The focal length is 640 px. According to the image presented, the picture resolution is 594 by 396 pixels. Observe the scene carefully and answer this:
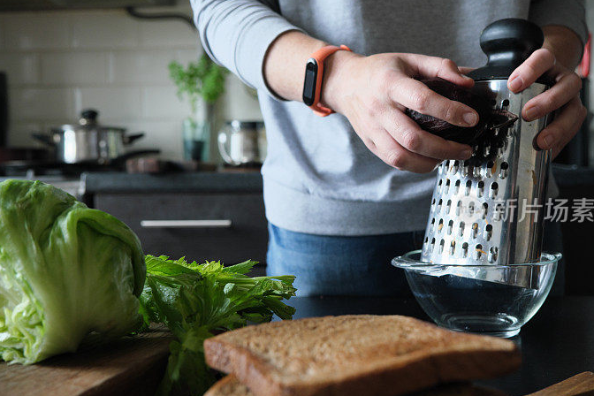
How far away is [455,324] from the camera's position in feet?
2.10

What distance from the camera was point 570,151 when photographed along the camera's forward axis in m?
1.96

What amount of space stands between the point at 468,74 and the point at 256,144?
1.55 metres

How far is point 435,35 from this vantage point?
1034 millimetres

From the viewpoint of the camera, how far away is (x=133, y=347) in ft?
1.76

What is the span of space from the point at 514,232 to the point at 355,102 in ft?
0.74

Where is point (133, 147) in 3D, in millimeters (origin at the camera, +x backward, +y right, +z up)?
(-2509, -635, 198)

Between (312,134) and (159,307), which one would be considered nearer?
(159,307)

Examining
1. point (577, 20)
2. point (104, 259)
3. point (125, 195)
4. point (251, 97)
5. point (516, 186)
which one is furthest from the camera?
point (251, 97)

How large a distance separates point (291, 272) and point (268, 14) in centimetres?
43

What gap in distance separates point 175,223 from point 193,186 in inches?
4.4

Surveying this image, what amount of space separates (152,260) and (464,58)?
2.05 feet

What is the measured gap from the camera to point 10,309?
1.71ft

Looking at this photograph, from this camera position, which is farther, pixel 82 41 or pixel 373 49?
pixel 82 41

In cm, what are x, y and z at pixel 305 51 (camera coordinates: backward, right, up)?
(-81, 1, 18)

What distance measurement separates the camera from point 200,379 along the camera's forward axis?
0.48 metres

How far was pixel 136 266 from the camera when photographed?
22.4 inches

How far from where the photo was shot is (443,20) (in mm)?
1028

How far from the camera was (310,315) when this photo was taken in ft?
2.50

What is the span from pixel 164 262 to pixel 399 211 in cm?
47

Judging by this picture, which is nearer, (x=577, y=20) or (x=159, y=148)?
(x=577, y=20)

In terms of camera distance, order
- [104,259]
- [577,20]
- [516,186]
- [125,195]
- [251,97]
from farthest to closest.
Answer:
[251,97] → [125,195] → [577,20] → [516,186] → [104,259]

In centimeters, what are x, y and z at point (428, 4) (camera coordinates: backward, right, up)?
(-102, 21, 31)
